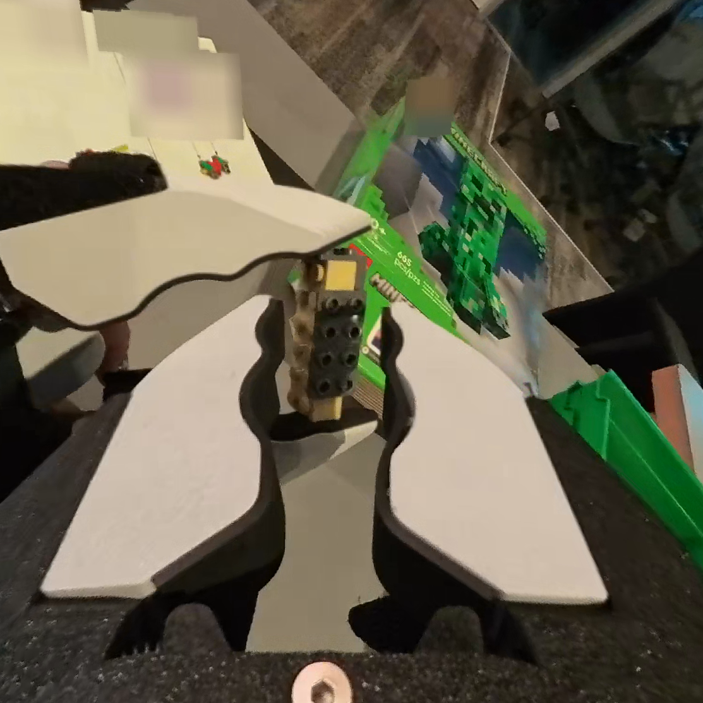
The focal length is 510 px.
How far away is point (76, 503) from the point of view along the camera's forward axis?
0.071 meters

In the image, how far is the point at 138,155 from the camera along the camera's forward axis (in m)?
0.133

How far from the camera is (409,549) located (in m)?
0.069

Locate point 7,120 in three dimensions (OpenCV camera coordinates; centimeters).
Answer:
(-20.5, -13.7, 28.9)

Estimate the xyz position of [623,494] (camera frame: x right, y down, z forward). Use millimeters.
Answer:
(40, 21, 78)

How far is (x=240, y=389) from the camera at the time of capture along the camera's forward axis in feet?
0.307

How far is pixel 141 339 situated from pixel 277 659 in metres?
0.280

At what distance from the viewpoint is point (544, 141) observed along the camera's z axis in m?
3.045

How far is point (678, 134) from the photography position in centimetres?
320.5

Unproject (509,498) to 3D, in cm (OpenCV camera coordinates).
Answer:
(2.3, 2.1, 7.6)

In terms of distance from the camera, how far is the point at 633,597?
6.4cm

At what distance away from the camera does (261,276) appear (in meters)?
0.383

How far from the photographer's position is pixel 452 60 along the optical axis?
2.683 metres
